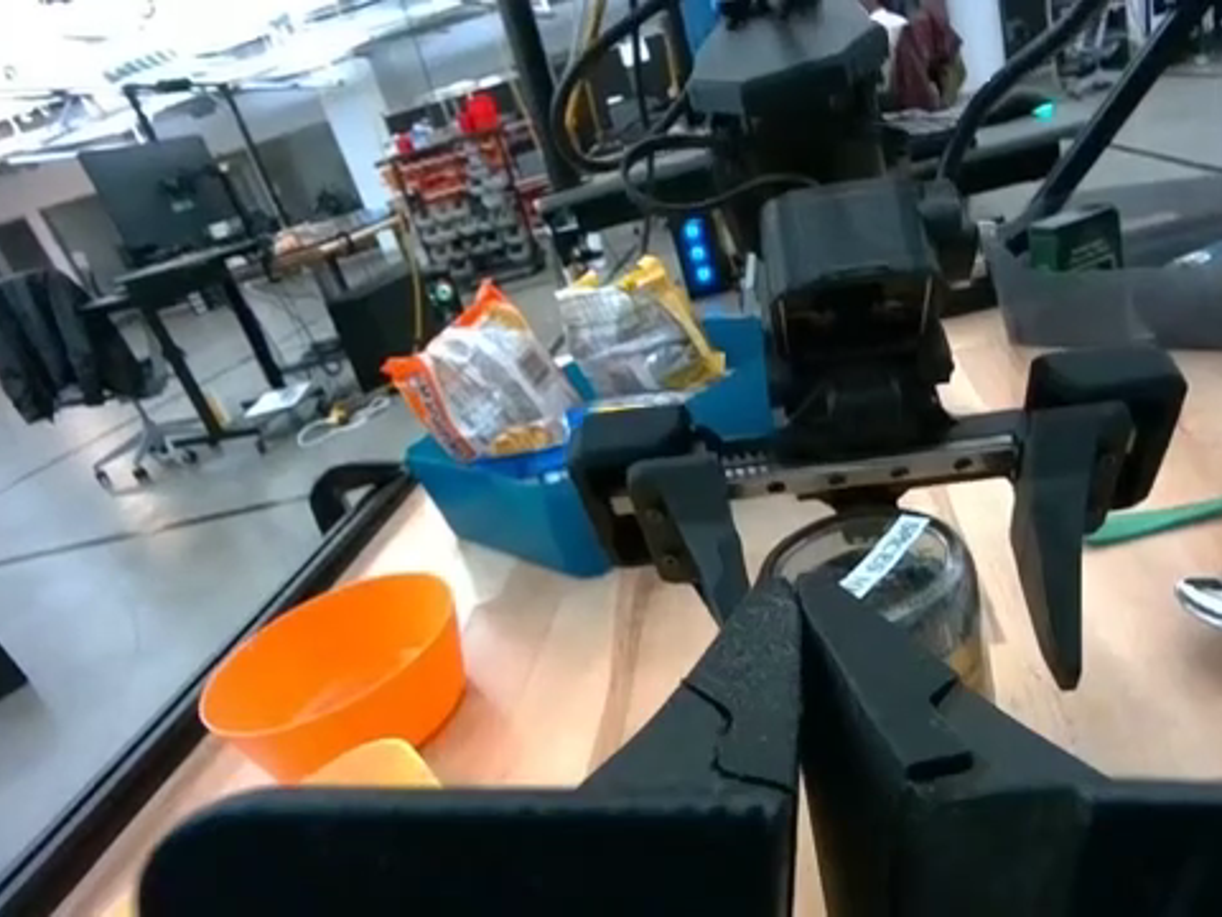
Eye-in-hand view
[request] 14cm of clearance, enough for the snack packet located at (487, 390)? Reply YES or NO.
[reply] YES
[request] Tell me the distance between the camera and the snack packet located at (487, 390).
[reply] ~55cm
